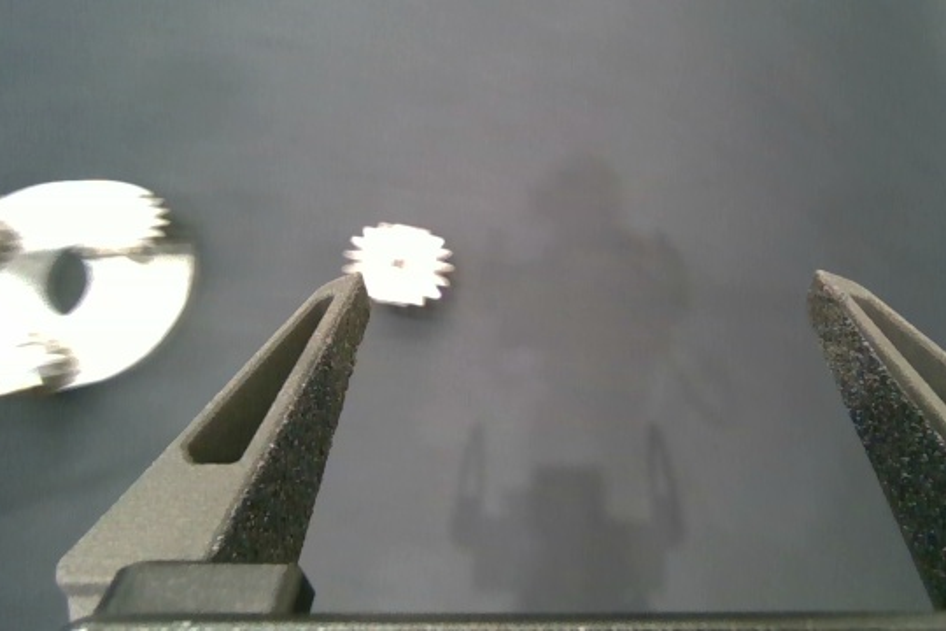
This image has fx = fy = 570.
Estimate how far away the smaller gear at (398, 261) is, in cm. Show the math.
Real size ≈ 4.9 cm
Edges: (393, 304), (403, 224)
Size in the image = √((403 − 393)² + (304 − 224)²) = 81 px
Depth = focal length × real size / size in the image = 570 × 4.9 / 81 = 34.5 cm
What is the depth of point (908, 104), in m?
0.396
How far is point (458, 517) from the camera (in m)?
0.331
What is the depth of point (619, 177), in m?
0.382
